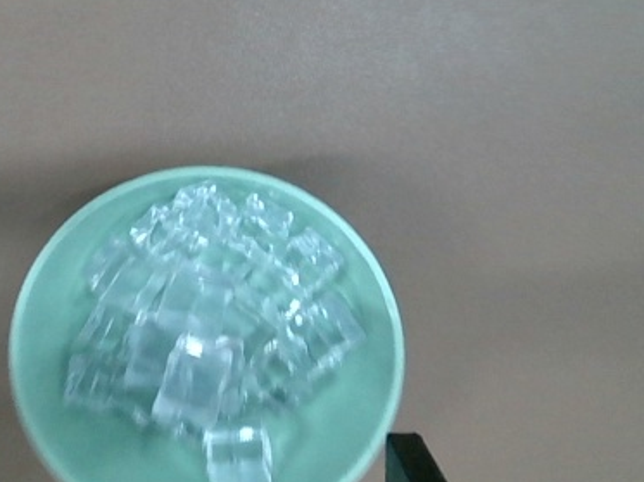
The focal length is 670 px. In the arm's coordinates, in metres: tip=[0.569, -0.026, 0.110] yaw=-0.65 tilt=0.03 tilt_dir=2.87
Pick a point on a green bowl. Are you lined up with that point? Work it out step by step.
Green bowl: at (138, 479)
Where the gripper would land: (207, 339)
Gap right in the picture ≈ -0.026 m
Gap up in the picture ≈ -0.050 m
Picture right, in the arm's axes = (cos(yaw), sin(yaw)) = (cos(-0.65), sin(-0.65)) = (0.796, -0.605)
Picture up, in the arm's axes = (-sin(yaw), cos(yaw)) = (0.605, 0.796)
Move = gap right × picture right + gap up × picture up = -0.026 × (0.796, -0.605) + (-0.050) × (0.605, 0.796) = (-0.051, -0.024) m
Goal = tip + move = (0.569, -0.026) + (-0.051, -0.024) = (0.518, -0.050) m
Distance to move = √((-0.051)² + (-0.024)²) = 0.056 m
Lined up (within 0.02 m)? 0.056 ≥ 0.02, so no
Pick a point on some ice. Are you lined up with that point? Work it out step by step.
Ice: at (239, 448)
Where the gripper would land: (207, 339)
Gap right in the picture ≈ 0.011 m
Gap up in the picture ≈ -0.042 m
Picture right, in the arm's axes = (cos(yaw), sin(yaw)) = (cos(-0.65), sin(-0.65)) = (0.796, -0.605)
Picture up, in the arm's axes = (-sin(yaw), cos(yaw)) = (0.605, 0.796)
Move = gap right × picture right + gap up × picture up = 0.011 × (0.796, -0.605) + (-0.042) × (0.605, 0.796) = (-0.017, -0.040) m
Goal = tip + move = (0.569, -0.026) + (-0.017, -0.040) = (0.552, -0.066) m
Distance to move = √((-0.017)² + (-0.040)²) = 0.043 m
Lined up (within 0.02 m)? 0.043 ≥ 0.02, so no
